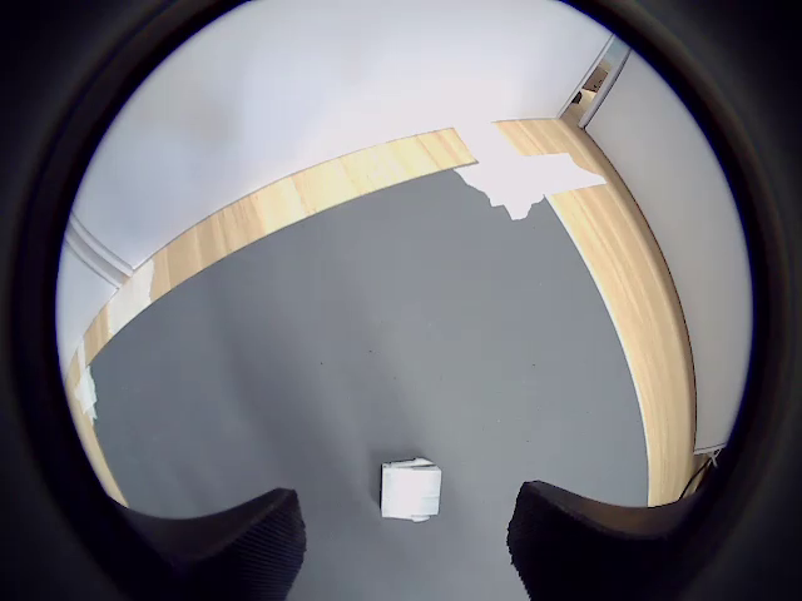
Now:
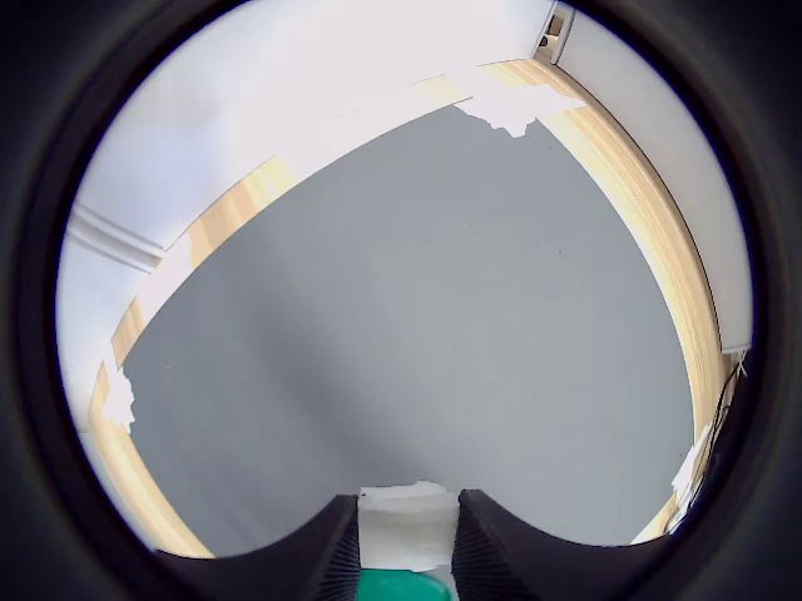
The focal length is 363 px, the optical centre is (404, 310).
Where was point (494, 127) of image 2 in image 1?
[493, 204]
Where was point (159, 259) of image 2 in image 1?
[127, 278]
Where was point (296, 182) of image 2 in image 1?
[263, 233]
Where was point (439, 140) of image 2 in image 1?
[426, 213]
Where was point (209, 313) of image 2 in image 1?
[163, 353]
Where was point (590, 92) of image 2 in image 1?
[613, 166]
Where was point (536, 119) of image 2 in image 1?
[544, 198]
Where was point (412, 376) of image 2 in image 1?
[348, 469]
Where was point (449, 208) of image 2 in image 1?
[419, 298]
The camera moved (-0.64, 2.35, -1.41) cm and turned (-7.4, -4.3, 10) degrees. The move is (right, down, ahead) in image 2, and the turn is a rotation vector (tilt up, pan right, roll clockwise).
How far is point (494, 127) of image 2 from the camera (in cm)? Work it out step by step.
Match in image 1: (493, 204)
Lens distortion: too large to triangulate
Estimated depth: about 18.1 cm
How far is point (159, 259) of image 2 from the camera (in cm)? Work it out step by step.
Match in image 1: (127, 278)
Lens distortion: too large to triangulate
Estimated depth: about 17.1 cm
